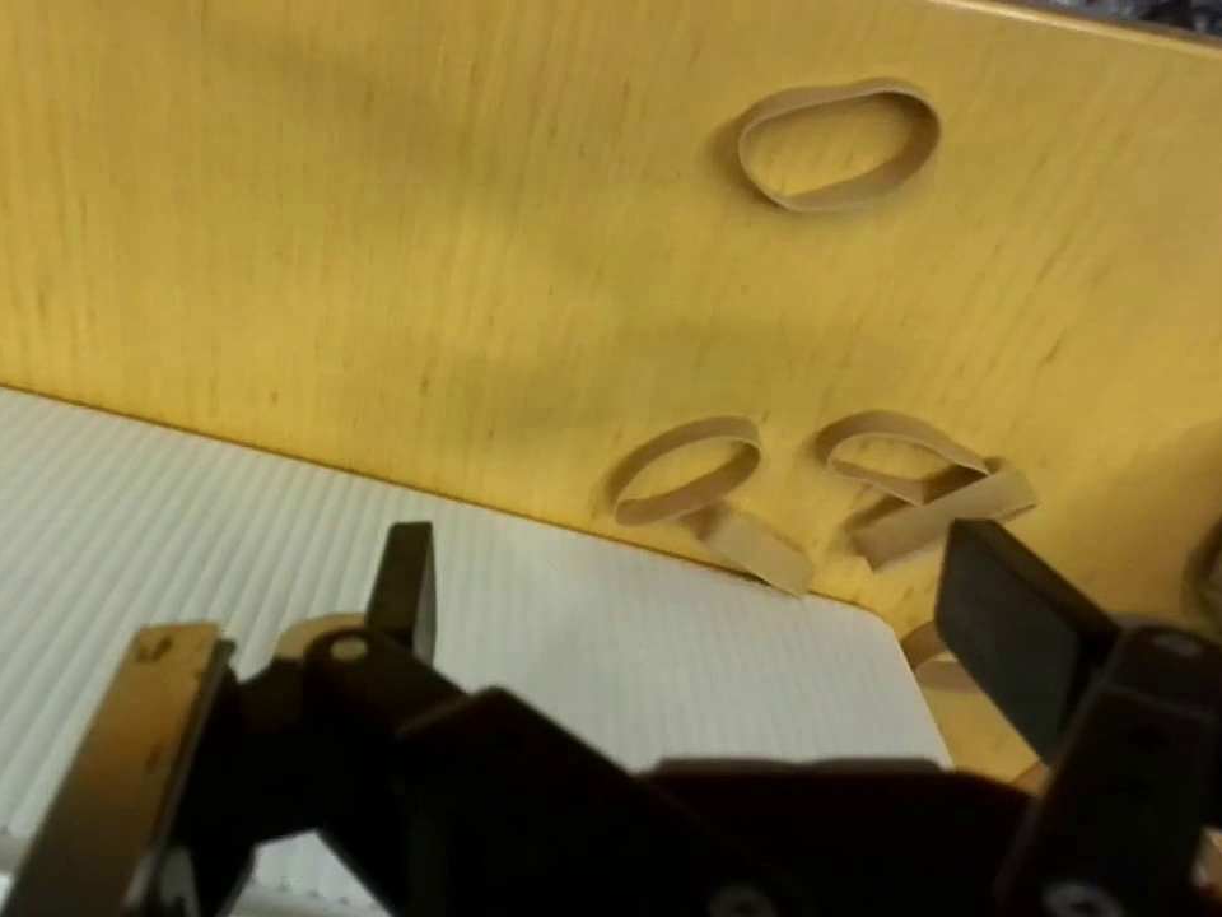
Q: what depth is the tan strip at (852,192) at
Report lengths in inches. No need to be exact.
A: 10
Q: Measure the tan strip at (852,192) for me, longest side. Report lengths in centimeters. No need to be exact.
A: 5
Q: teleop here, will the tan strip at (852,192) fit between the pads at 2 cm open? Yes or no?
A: No.
